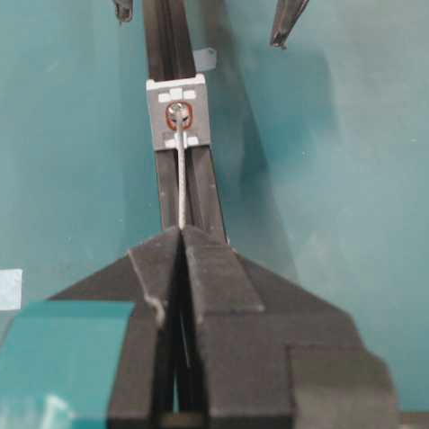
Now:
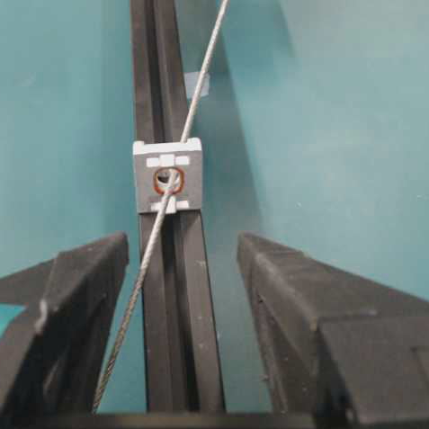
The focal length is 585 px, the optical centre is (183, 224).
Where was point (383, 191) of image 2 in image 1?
[381, 138]
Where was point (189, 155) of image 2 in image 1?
[195, 88]
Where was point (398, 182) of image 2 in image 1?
[396, 129]
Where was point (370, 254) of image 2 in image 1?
[371, 190]
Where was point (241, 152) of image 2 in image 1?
[248, 113]
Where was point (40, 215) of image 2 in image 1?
[67, 174]
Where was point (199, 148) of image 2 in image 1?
[203, 82]
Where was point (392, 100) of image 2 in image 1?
[388, 61]
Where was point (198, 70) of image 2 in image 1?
[204, 47]
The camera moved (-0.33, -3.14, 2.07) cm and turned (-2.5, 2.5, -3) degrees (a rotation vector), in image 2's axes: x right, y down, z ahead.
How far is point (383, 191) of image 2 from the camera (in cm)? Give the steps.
Match in image 1: (381, 138)
Lens distortion: small
With the camera's turn undone = (381, 138) rotated by (2.5, -2.5, 3) degrees = (359, 123)
Disparity in y = 123 − 191 = -68 px
Pixels from centre = 123 − 224 = -101 px
Depth = (focal length × move down − pixels from centre × move ahead) / disparity = (585 × (-3.14) − (-101) × 2.07) / (-68) = (-1836.9 − (-209.07)) / (-68) = -1627.83 / (-68) = 23.9 cm
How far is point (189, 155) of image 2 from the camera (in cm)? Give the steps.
Match in image 1: (195, 88)
Lens distortion: small
With the camera's turn undone = (195, 88) rotated by (2.5, -2.5, 3) degrees = (177, 61)
Disparity in y = 61 − 155 = -94 px
Pixels from centre = 61 − 224 = -163 px
Depth = (focal length × move down − pixels from centre × move ahead) / disparity = (585 × (-3.14) − (-163) × 2.07) / (-94) = (-1836.9 − (-337.41)) / (-94) = -1499.49 / (-94) = 16.0 cm
